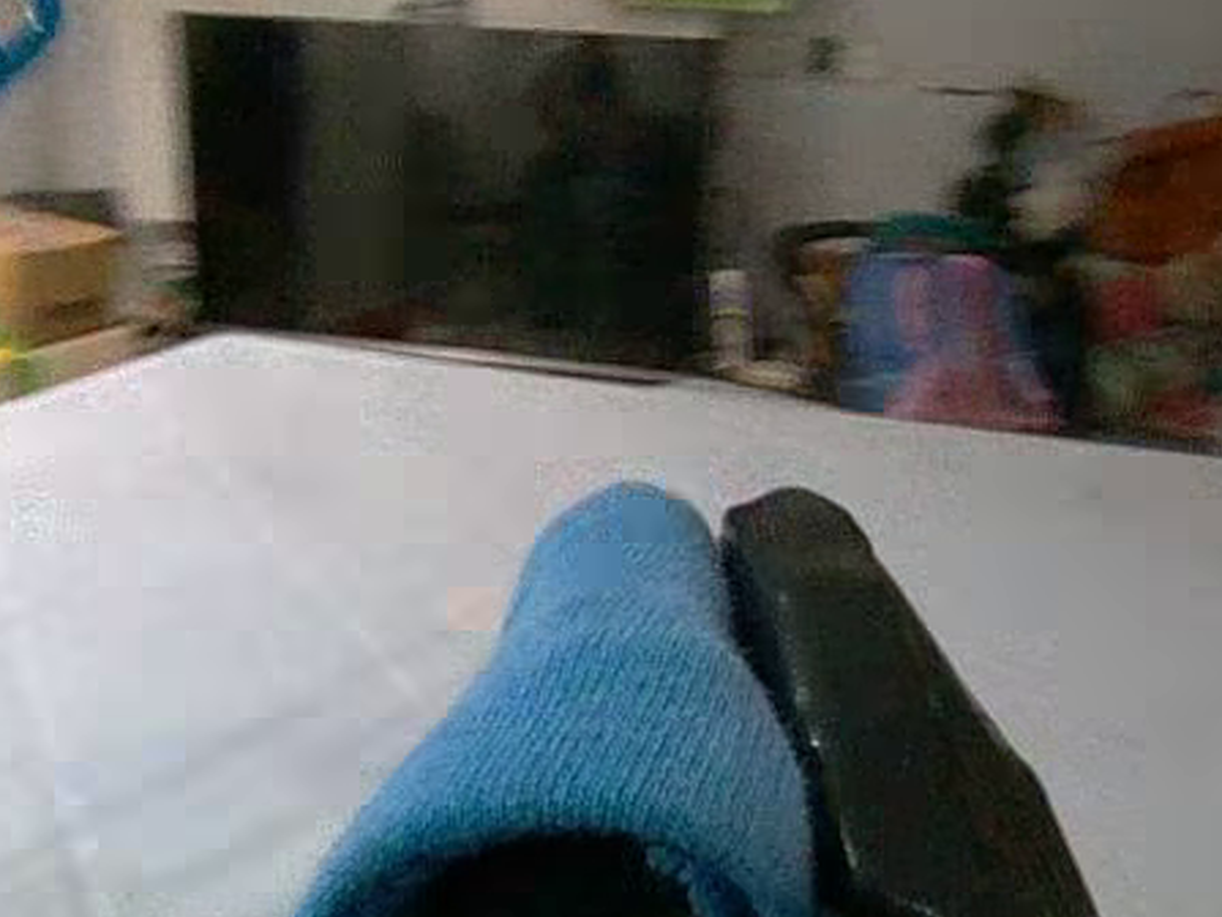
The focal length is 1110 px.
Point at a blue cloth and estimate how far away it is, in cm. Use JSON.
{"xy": [612, 719], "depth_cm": 6.0}
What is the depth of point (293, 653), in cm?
40.8
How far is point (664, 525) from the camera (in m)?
0.091
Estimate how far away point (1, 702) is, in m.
0.366
